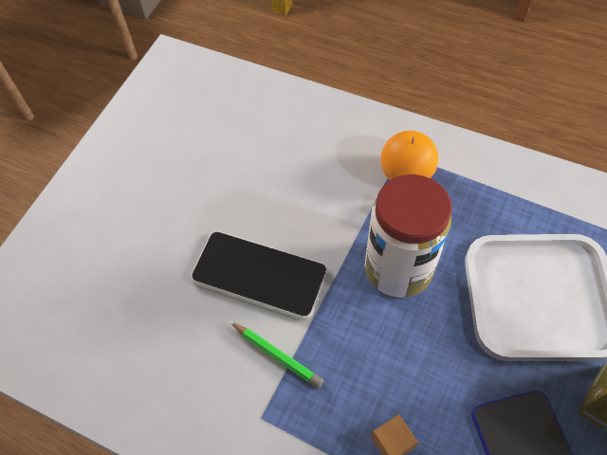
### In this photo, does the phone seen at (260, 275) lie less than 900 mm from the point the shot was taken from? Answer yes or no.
yes

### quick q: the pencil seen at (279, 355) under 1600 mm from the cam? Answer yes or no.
yes

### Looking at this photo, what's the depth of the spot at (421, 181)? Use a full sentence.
Looking through the camera, the spot at (421, 181) is about 590 mm away.

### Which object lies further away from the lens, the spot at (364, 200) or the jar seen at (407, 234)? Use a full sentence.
Comparing the spot at (364, 200) with the jar seen at (407, 234), the object at greater depth is the spot at (364, 200).

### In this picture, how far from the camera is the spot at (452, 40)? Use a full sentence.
Along the camera's viewing axis, the spot at (452, 40) is 2011 mm out.

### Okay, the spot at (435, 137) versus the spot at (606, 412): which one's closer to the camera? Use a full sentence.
Between the spot at (435, 137) and the spot at (606, 412), the one that comes first in depth is the spot at (606, 412).

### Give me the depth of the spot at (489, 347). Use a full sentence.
The distance from the camera to the spot at (489, 347) is 636 mm.

